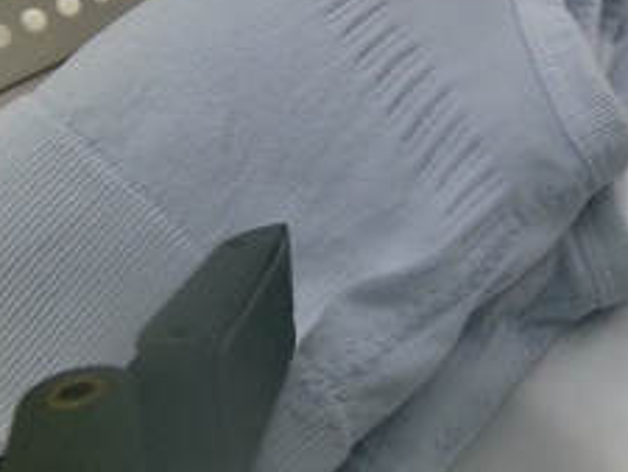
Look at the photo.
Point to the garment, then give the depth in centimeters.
392,155, 12.7 cm
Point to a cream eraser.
The camera can't see the cream eraser from here.
